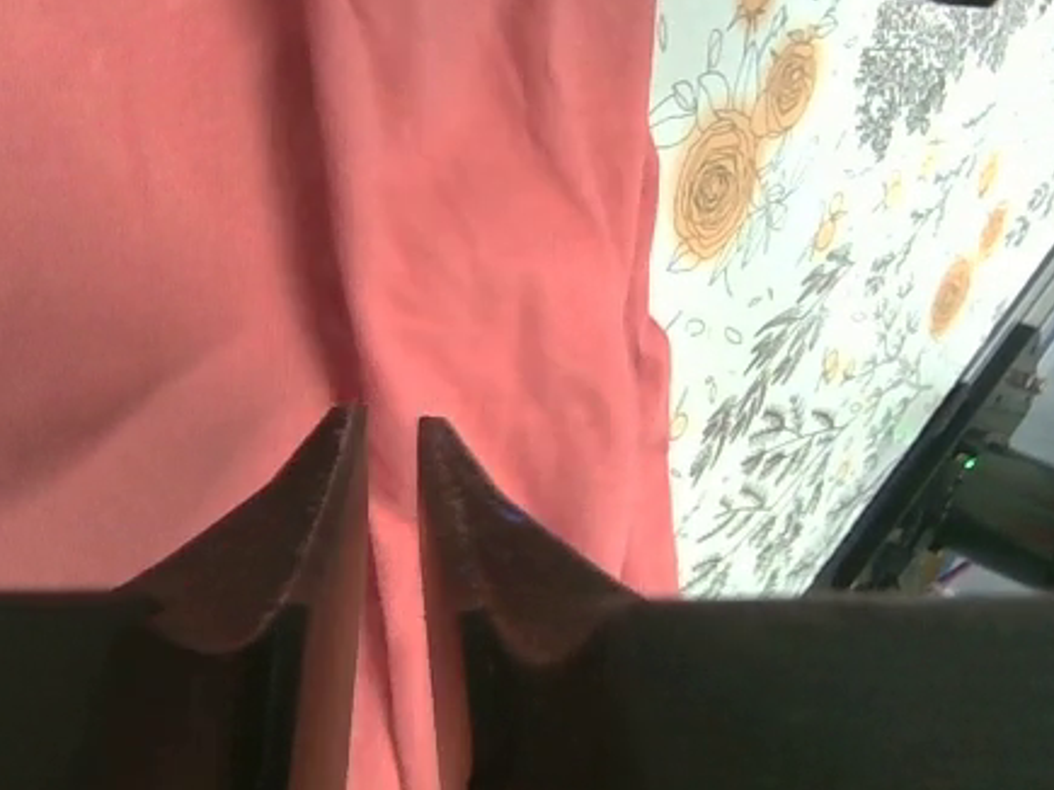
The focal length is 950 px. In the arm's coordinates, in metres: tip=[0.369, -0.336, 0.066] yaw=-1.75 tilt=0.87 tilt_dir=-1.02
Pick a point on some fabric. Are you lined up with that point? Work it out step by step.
Fabric: at (134, 98)
Spot straight below the gripper: (256, 363)
Offset right in the picture: about -0.020 m
Offset up in the picture: about 0.049 m
Picture right, in the arm's axes = (cos(yaw), sin(yaw)) = (cos(-1.75), sin(-1.75)) = (-0.178, -0.984)
Picture up, in the arm's axes = (-sin(yaw), cos(yaw)) = (0.984, -0.178)
Move = offset right * picture right + offset up * picture up = -0.020 * (-0.178, -0.984) + 0.049 * (0.984, -0.178) = (0.052, 0.011) m
Target = tip + move = (0.369, -0.336) + (0.052, 0.011) = (0.421, -0.325) m
Length of the move = sqrt(0.052^2 + 0.011^2) = 0.053 m
Lined up (within 0.02 m)? 0.053 >= 0.02, so no
